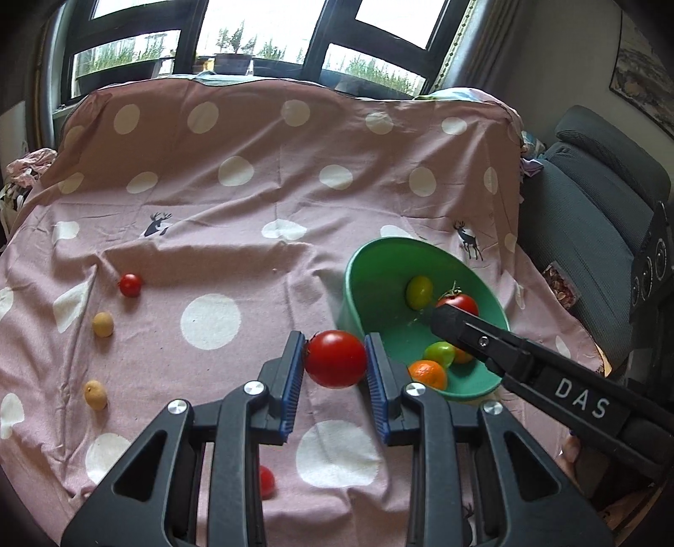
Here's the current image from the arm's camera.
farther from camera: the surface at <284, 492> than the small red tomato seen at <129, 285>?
no
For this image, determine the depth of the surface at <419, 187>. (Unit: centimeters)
53.6 centimeters
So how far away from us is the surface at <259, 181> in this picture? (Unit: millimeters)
428 millimeters
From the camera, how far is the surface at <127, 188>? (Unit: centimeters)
34.9 centimeters
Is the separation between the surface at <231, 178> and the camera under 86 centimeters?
yes
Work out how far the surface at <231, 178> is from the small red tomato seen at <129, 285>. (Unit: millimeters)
273 millimeters
